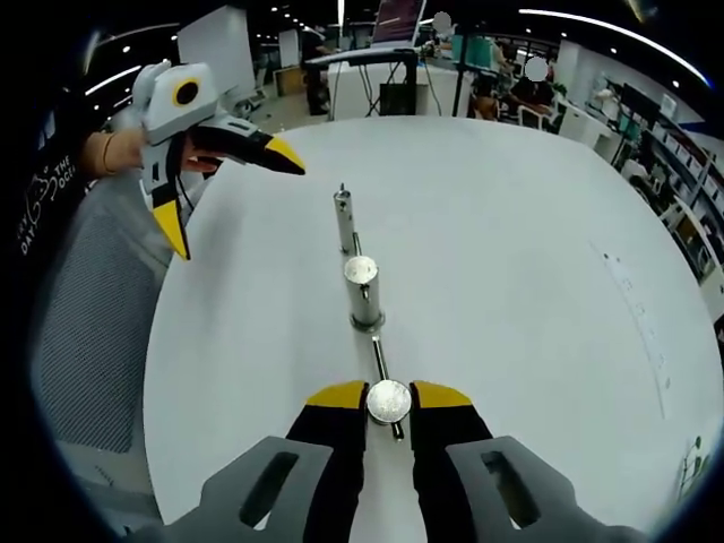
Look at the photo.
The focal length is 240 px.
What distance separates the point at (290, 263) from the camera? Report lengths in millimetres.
219 mm.

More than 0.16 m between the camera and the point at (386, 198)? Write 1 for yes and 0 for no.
1

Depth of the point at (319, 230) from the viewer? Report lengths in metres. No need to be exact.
0.24 m.

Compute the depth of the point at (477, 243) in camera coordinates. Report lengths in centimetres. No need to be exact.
23 cm.

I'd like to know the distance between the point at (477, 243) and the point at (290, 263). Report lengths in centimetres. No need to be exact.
19 cm.

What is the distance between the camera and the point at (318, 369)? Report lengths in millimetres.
161 mm.

